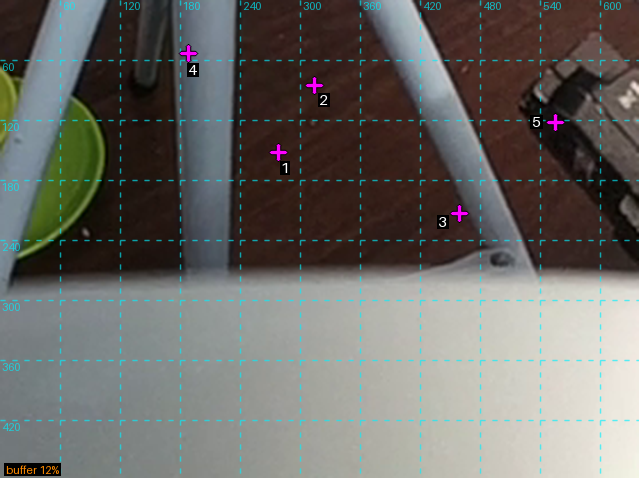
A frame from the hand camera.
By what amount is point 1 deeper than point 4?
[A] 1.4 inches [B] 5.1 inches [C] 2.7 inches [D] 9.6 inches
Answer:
[D]
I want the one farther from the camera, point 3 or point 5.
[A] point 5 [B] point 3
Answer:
[B]
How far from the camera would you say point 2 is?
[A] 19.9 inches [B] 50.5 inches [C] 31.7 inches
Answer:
[A]
